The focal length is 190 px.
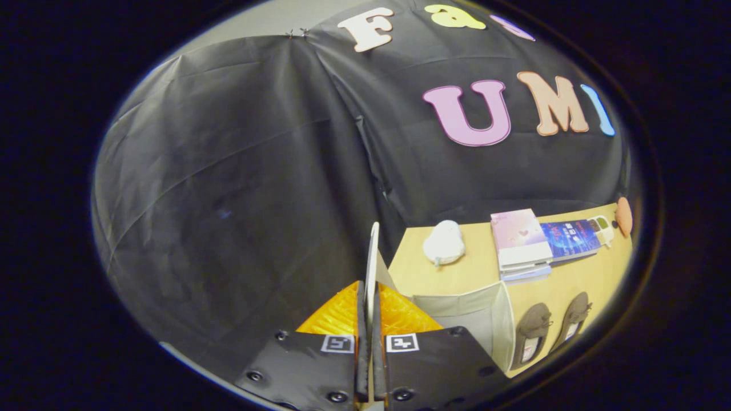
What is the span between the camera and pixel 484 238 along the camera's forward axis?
2.050 feet

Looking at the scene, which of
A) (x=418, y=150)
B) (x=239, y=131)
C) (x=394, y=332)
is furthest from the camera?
(x=418, y=150)

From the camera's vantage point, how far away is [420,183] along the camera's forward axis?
34.16 inches

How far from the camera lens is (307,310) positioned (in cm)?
48.1

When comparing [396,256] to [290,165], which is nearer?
[290,165]

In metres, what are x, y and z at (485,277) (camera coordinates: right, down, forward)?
(0.360, 0.231, 0.479)

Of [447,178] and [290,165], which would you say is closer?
[290,165]

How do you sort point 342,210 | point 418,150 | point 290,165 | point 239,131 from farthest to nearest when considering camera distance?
point 418,150 → point 342,210 → point 290,165 → point 239,131

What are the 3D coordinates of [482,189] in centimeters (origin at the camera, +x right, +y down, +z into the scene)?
(52.0, -12.6, 76.5)

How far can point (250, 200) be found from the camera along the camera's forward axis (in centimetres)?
38.7

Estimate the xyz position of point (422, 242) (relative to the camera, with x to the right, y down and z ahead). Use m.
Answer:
(0.212, 0.142, 0.752)

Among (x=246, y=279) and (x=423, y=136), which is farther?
(x=423, y=136)

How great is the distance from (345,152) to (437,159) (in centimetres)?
40.0

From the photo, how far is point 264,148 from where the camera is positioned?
1.341 ft

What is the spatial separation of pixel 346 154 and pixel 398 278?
56.9 cm

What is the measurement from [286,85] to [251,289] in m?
0.71

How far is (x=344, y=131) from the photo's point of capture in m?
0.68

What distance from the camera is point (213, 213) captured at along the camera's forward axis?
307mm

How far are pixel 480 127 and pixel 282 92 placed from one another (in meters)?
0.74

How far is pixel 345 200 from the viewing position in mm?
697

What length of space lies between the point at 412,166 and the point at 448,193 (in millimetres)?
232

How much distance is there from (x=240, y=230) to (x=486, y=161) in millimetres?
912

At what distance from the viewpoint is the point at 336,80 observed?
1.988ft
